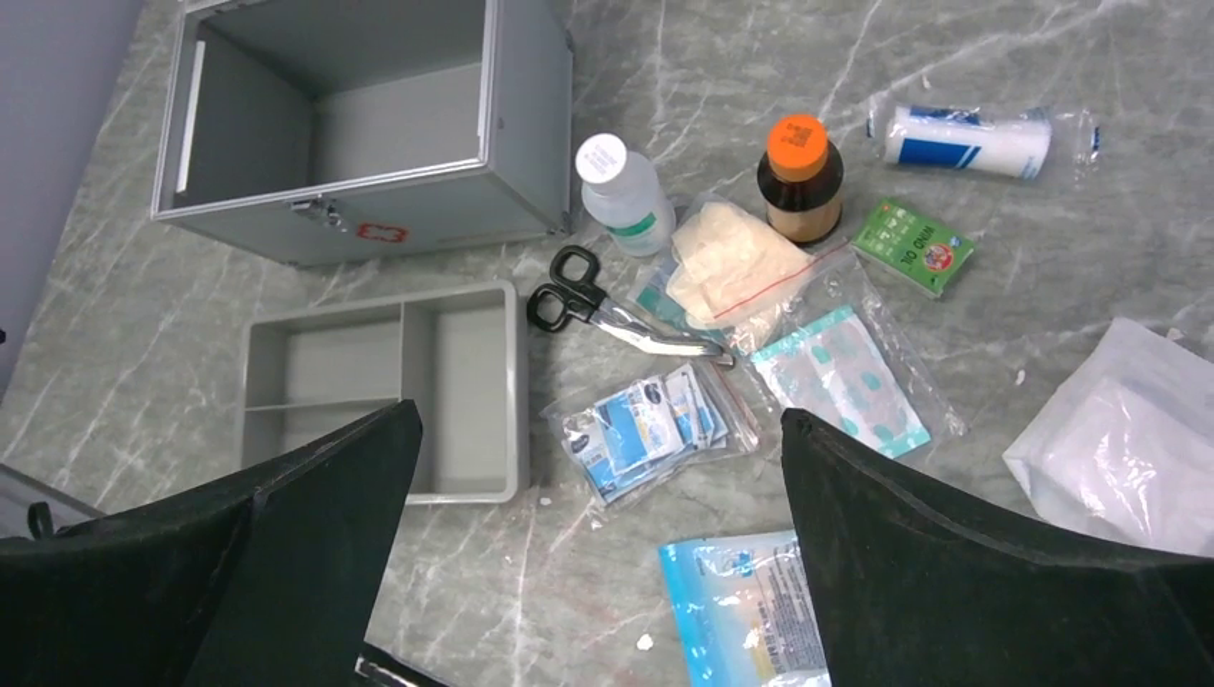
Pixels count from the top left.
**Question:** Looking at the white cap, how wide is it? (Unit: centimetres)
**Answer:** 2.9

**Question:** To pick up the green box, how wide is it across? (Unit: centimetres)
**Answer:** 3.7

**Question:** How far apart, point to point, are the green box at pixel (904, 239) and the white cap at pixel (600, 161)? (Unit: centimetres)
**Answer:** 17.7

